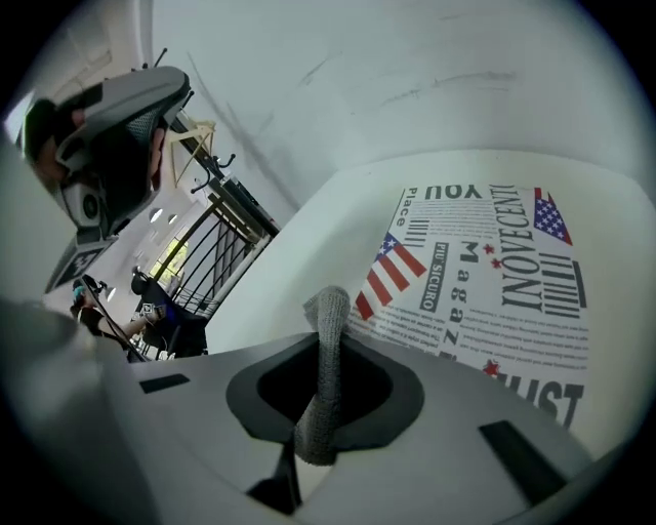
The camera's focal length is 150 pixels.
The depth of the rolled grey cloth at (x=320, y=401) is 8.0cm.
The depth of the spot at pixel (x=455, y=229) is 11.1cm.
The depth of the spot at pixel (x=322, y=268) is 21.9cm.
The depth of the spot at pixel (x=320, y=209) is 34.7cm.
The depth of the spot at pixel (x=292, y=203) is 82.8cm.
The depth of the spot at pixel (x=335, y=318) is 10.1cm.
